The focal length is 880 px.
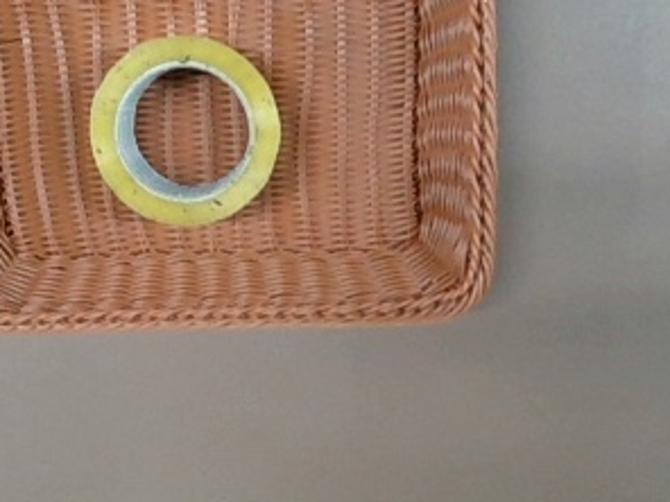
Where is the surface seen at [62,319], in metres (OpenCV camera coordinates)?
(-0.166, 0.042, 0.526)

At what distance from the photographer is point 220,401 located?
606 mm

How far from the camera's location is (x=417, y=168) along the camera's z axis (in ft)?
1.892

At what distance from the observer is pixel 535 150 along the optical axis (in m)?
0.586

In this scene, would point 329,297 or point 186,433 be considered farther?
point 186,433

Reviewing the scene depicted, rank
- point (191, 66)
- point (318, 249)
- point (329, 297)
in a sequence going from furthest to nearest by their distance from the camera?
1. point (318, 249)
2. point (329, 297)
3. point (191, 66)

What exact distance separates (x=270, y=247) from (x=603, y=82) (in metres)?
0.242

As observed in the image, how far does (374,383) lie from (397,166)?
0.497ft

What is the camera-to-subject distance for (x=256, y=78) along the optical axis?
0.513m

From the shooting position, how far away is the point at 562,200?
0.593 m

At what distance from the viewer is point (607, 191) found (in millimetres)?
594

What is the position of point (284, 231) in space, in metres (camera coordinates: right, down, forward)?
(-0.034, -0.013, 0.581)

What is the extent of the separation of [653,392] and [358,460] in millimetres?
211

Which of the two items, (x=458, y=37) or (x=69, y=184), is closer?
(x=458, y=37)

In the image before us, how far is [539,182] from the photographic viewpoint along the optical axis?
590 millimetres

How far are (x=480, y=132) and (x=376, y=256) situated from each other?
0.111 m

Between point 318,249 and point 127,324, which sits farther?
point 318,249

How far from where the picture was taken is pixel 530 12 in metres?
0.569

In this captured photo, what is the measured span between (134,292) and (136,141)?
0.316 feet

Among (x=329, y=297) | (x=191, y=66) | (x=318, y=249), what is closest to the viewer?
(x=191, y=66)

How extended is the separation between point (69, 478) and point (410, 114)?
1.135 ft

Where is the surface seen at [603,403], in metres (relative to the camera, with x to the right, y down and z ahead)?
(0.187, 0.107, 0.622)

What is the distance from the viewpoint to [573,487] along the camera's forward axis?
63.2cm
